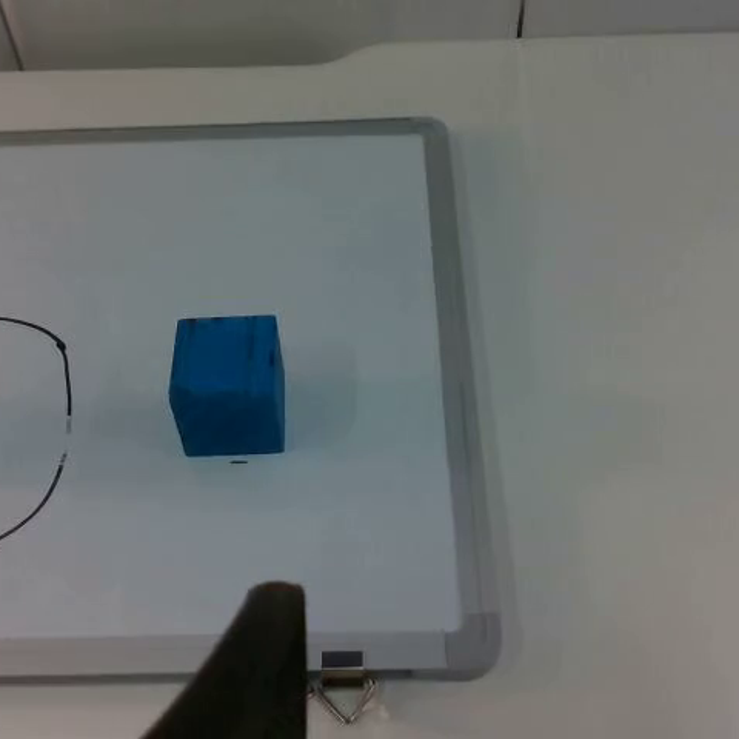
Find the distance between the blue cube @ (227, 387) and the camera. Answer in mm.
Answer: Around 424 mm
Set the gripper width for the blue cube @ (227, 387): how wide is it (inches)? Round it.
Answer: Around 2 in
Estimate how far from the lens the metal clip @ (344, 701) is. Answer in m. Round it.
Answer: Around 0.39 m
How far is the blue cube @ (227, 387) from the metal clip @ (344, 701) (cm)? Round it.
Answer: Around 14 cm
